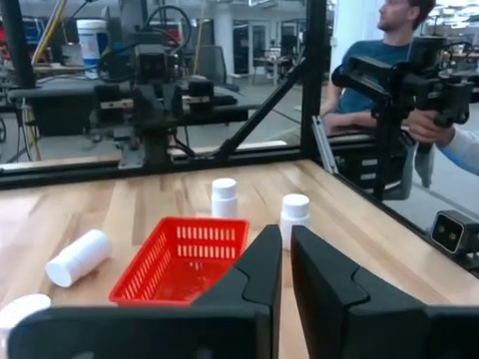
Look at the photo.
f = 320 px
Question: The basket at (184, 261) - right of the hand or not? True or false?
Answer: False.

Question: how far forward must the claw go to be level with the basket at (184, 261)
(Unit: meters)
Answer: 0.257 m.

